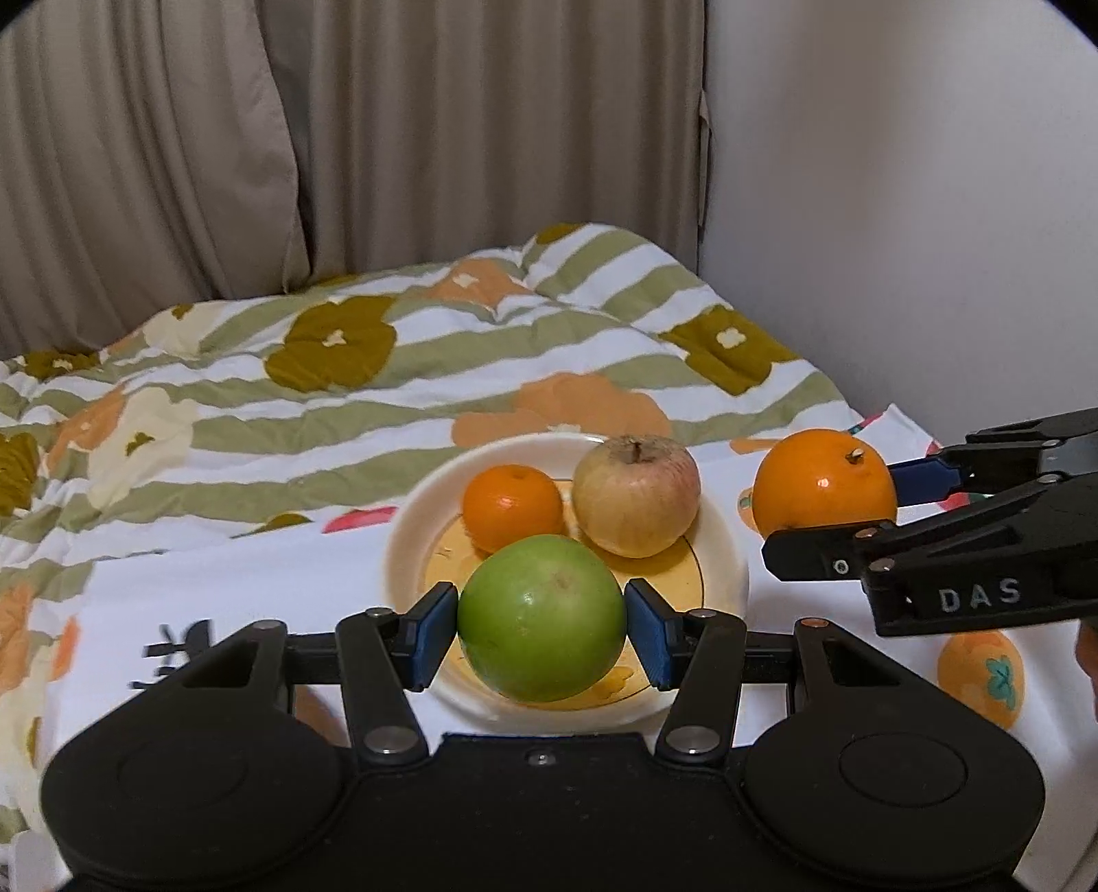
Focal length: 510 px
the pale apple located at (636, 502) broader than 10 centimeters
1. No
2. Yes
1. No
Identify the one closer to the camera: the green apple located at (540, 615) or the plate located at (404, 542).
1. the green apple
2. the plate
1. the green apple
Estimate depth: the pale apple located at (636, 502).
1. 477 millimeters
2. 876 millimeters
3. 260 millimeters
3. 260 millimeters
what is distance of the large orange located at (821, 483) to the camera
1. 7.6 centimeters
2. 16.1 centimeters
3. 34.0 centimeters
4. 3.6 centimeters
2. 16.1 centimeters
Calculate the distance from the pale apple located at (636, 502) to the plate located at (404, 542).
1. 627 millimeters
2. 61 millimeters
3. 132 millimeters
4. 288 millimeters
3. 132 millimeters
